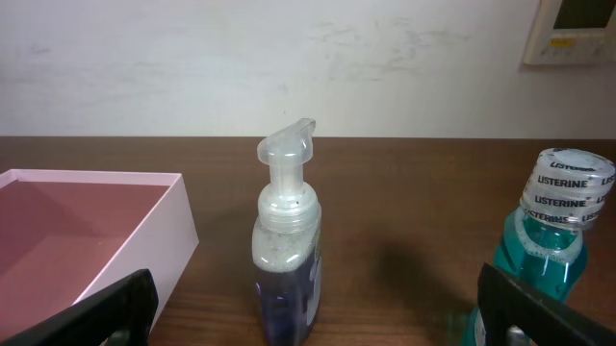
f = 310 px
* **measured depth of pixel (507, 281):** 7.9 centimetres
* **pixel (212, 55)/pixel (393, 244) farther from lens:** Pixel (212, 55)
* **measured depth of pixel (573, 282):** 15.8 centimetres
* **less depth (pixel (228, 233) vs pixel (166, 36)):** Pixel (228, 233)
